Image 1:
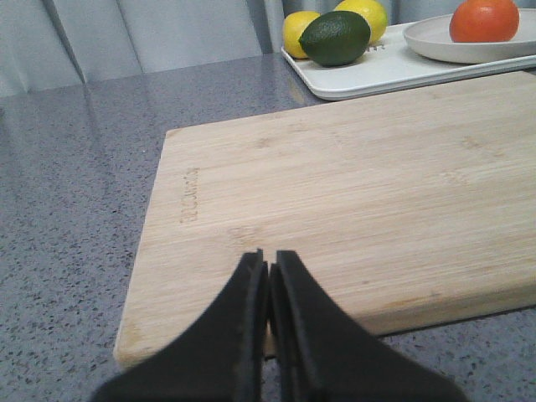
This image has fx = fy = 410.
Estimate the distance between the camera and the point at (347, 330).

Approx. 7.2 cm.

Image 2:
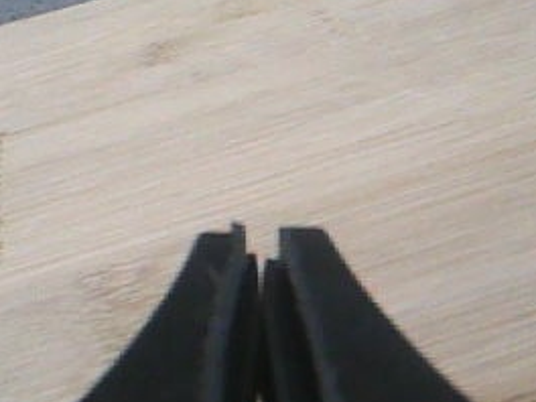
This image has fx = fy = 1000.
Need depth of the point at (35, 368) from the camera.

Approx. 20.3 cm.

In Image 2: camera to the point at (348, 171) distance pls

Approx. 23.8 cm.

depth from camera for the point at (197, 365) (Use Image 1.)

Approx. 6.1 cm.

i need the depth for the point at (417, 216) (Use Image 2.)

Approx. 21.8 cm.

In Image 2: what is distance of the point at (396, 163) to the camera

Approx. 23.6 cm.

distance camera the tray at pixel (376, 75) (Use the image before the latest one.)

Approx. 46.2 cm.

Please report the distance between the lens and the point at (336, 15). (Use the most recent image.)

Approx. 31.2 cm.

